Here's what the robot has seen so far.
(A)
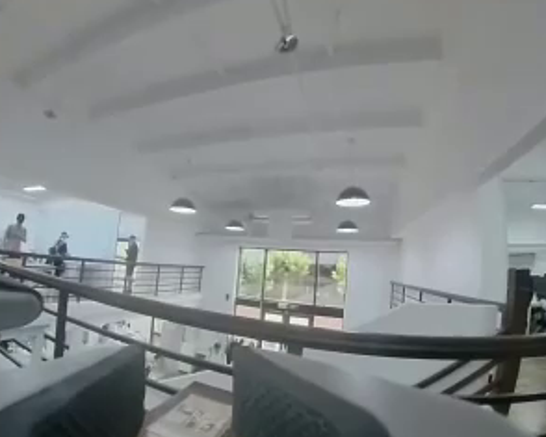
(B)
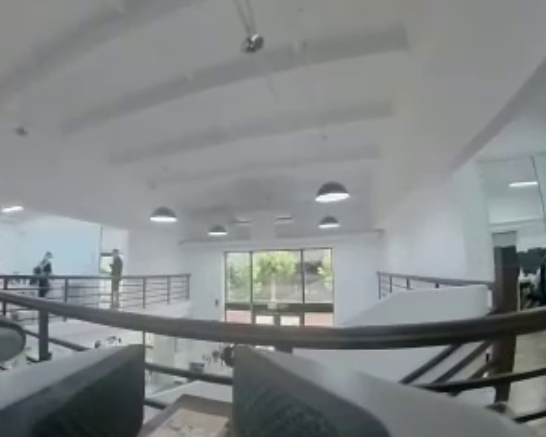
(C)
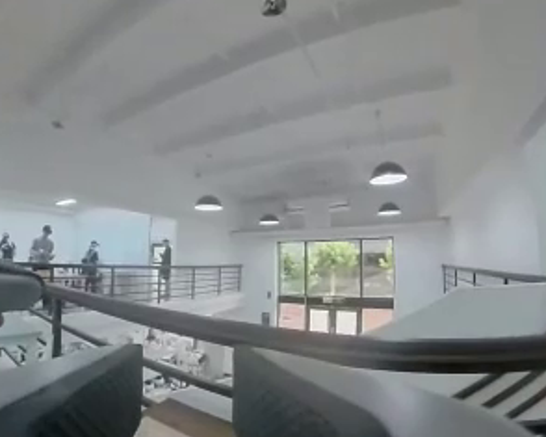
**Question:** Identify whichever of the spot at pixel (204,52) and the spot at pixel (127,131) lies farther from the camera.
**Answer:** The spot at pixel (127,131).

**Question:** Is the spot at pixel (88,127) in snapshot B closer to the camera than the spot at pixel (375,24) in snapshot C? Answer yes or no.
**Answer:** No.

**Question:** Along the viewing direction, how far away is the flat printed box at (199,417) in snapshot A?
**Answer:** 0.75 m.

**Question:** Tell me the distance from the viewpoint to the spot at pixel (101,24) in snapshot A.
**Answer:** 2.43 m.

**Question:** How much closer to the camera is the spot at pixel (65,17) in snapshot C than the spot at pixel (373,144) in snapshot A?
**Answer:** 3.50 m.

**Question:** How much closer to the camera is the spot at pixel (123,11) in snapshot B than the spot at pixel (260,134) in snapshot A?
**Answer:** 3.05 m.

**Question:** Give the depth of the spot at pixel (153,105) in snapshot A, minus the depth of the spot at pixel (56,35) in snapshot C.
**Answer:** 2.03 m.

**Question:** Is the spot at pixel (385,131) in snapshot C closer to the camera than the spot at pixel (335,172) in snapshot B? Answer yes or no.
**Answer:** Yes.

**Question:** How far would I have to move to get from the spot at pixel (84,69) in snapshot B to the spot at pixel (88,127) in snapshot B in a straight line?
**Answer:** 1.45 m.

